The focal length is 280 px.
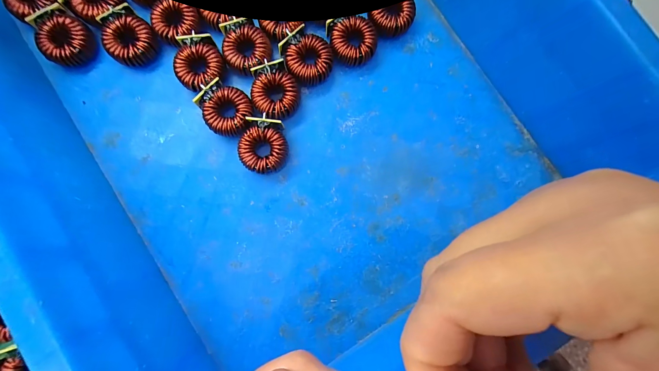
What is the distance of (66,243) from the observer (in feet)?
0.491

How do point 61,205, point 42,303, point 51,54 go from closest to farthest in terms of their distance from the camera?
point 42,303 < point 61,205 < point 51,54

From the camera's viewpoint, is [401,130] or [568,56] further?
[401,130]

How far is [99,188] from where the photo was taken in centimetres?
19.7

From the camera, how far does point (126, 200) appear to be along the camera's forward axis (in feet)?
0.696

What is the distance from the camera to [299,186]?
0.221 meters

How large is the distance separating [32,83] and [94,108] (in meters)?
0.035

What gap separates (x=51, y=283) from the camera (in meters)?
0.130

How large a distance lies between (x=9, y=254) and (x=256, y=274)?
130mm

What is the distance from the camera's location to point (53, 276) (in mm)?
132

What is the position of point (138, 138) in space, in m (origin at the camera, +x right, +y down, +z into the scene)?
(-0.151, -0.037, 0.222)

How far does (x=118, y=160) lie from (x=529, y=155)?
1.070 feet

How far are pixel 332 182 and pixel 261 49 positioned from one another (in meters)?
0.116

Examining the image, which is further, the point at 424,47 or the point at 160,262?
the point at 424,47

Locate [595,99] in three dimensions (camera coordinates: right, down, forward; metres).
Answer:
(0.161, -0.052, 0.170)

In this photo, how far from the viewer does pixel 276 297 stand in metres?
0.212

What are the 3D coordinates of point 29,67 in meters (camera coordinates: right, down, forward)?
(-0.220, -0.086, 0.205)

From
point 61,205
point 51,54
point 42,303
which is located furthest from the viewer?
point 51,54

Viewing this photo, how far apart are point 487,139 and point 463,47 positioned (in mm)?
80

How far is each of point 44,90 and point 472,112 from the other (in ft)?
1.078

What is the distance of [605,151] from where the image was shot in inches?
7.24

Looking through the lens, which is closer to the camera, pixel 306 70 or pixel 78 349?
pixel 78 349

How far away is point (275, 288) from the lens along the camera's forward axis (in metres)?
0.213
